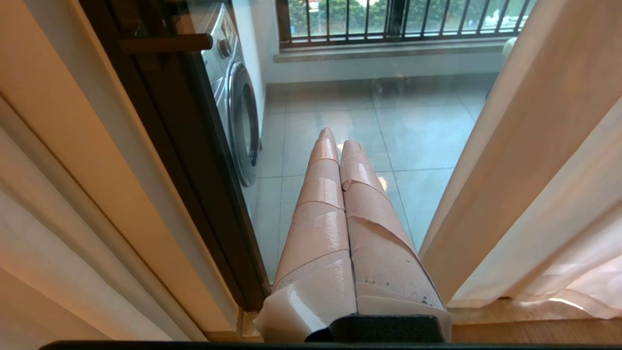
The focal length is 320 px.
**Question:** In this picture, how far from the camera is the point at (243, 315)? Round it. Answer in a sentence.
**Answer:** The z-distance from the camera to the point at (243, 315) is 114 cm.

